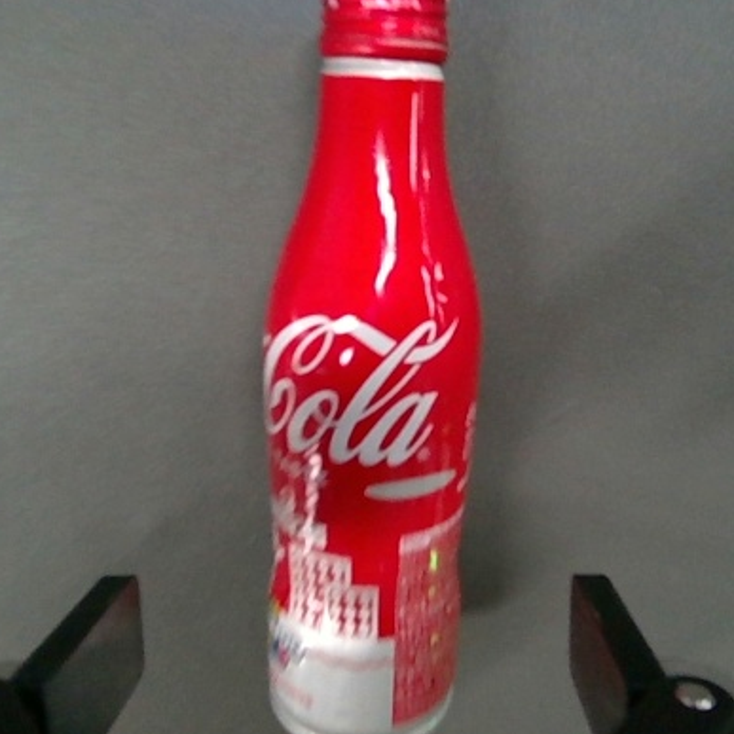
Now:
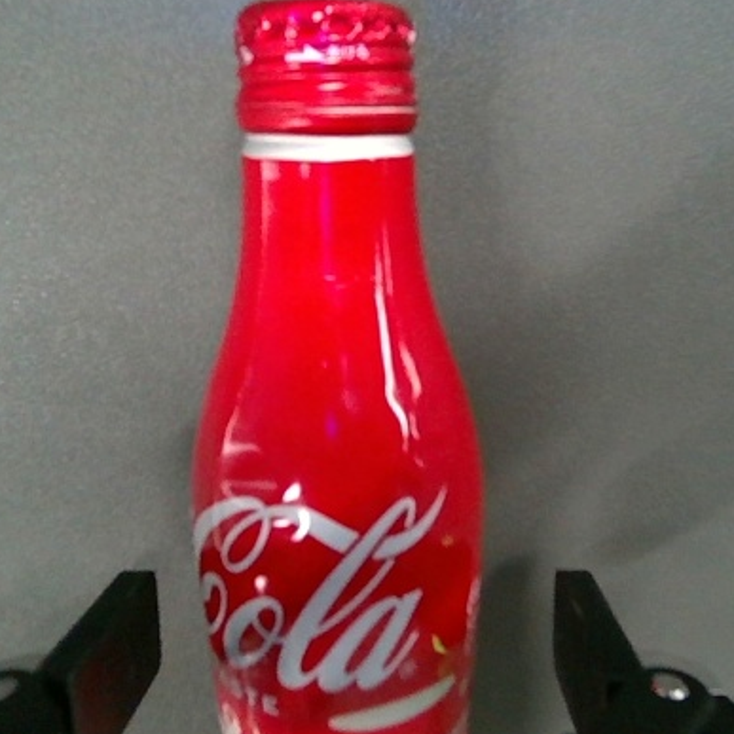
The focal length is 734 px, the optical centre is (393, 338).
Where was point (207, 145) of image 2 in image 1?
[283, 76]
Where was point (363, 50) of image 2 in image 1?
[415, 1]
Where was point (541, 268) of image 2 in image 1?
[531, 185]
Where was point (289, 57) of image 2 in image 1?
[363, 2]
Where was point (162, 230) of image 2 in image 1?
[244, 140]
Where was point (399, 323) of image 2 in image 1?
[430, 200]
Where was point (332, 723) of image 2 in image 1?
[367, 491]
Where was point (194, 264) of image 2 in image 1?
[266, 168]
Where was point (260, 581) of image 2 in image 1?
[322, 378]
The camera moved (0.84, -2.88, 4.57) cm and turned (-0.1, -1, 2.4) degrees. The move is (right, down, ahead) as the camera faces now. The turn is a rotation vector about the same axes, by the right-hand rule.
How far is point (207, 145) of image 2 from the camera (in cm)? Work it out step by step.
Same point in image 1: (283, 76)
Lens distortion: small
Corrected for the turn = (283, 76) rotated by (0.1, 1, -2.4) degrees = (285, 80)
Parallax in x = 285 - 207 = 78 px
Pixels from centre = 285 - 393 = -108 px
Depth = (focal length * move right - pixels from centre * move ahead) / parallax = (734 * 0.84 - (-108) * 4.57) / 78 = (616.56 - (-493.56)) / 78 = 1110.12 / 78 = 14.2 cm
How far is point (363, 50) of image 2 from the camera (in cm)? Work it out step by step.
Same point in image 1: (415, 1)
Lens distortion: small
Corrected for the turn = (415, 1) rotated by (0.1, 1, -2.4) degrees = (414, -2)
Parallax in y = -2 - 50 = -52 px
Pixels from centre = -2 - 338 = -340 px
Depth = (focal length * move down - pixels from centre * move ahead) / parallax = (734 * (-2.88) - (-340) * 4.57) / (-52) = (-2113.92 - (-1553.8)) / (-52) = -560.12 / (-52) = 10.8 cm
